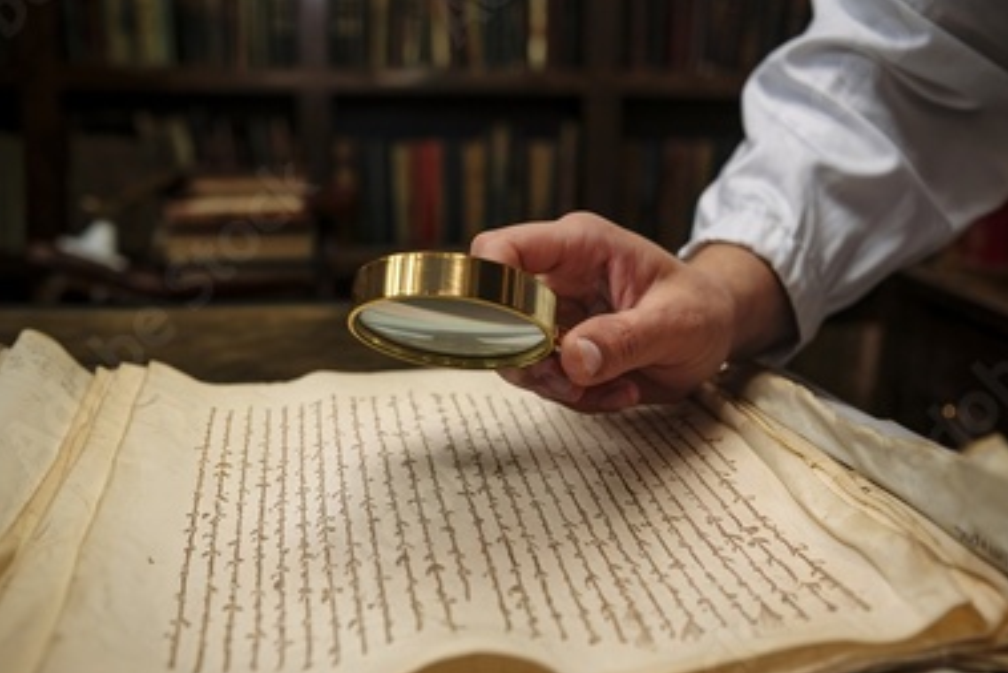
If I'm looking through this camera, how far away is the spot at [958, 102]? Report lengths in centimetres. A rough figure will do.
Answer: The distance between the lens and the spot at [958, 102] is 77 centimeters.
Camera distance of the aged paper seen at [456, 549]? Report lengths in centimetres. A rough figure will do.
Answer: Seen from the camera, the aged paper seen at [456, 549] lies at a depth of 52 centimeters.
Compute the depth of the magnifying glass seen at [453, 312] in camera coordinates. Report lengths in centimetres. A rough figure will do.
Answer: The z-distance from the camera to the magnifying glass seen at [453, 312] is 58 centimeters.
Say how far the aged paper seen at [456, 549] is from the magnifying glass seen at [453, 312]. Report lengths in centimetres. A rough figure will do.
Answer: The direct distance between the aged paper seen at [456, 549] and the magnifying glass seen at [453, 312] works out to 10 centimeters.
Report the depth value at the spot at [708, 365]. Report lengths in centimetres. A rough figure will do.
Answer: The distance from the camera to the spot at [708, 365] is 68 centimeters.
